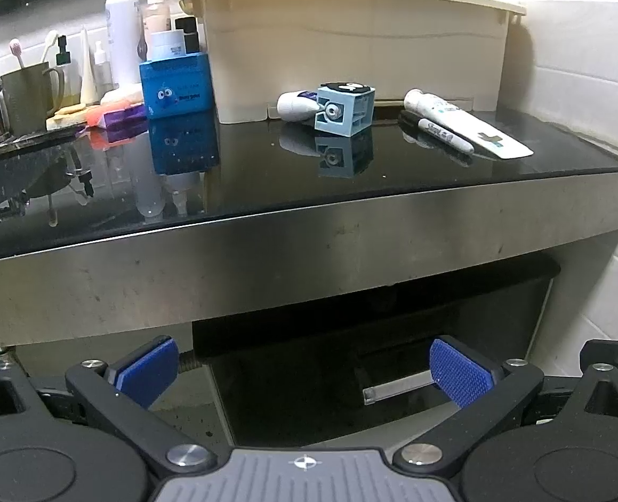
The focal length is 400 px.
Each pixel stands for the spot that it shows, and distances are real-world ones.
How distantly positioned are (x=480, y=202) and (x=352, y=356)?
21.5 cm

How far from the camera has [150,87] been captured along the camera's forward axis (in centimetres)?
44.3

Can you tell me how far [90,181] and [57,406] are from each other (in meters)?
0.251

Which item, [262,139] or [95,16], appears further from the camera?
[95,16]

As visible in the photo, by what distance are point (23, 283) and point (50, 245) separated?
0.115 ft

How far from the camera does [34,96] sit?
1.644 feet

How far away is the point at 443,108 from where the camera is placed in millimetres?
368

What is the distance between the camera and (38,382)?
0.084 meters

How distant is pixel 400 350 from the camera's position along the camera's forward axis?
42.4 centimetres

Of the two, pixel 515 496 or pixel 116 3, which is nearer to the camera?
pixel 515 496

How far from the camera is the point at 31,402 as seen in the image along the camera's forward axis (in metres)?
0.068

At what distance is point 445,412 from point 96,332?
1.745 ft

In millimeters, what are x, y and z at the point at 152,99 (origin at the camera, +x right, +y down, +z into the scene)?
(-199, -192, 452)

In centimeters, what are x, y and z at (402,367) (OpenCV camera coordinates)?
(10.7, 13.3, 43.3)

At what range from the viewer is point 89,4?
1.670 feet

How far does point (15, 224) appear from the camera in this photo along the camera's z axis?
226mm

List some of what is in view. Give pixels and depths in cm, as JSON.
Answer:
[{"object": "small white bottle", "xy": [298, 104], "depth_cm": 37.1}, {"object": "worktop", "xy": [252, 241], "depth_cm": 23.2}, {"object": "blue box", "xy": [176, 91], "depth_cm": 45.4}, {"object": "cream plastic bin", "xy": [353, 45], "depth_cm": 38.8}]

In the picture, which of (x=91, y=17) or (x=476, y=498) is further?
(x=91, y=17)
